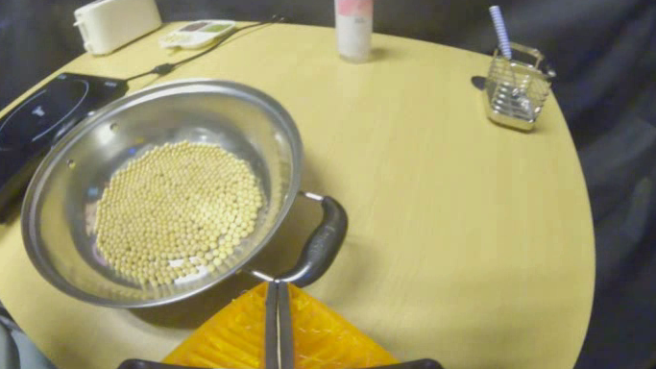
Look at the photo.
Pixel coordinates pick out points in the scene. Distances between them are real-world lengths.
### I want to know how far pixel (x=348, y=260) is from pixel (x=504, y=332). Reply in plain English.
Straight line: 16.5cm.

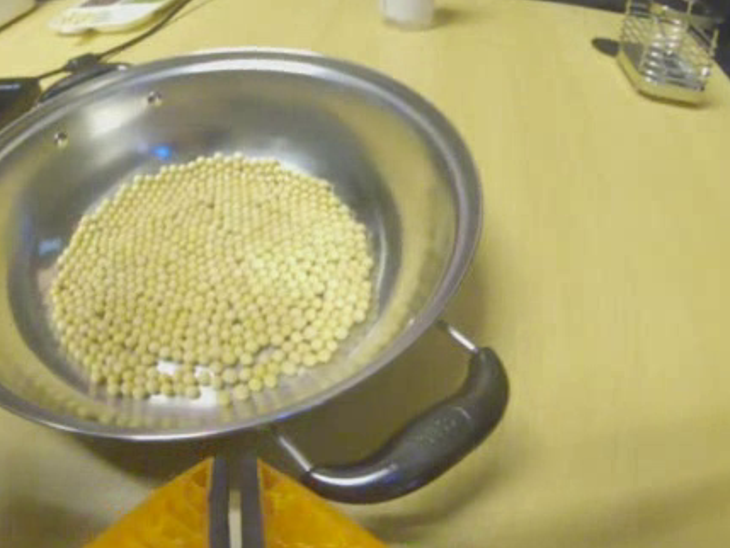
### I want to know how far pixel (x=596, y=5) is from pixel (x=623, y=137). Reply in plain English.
Straight line: 36.9cm.

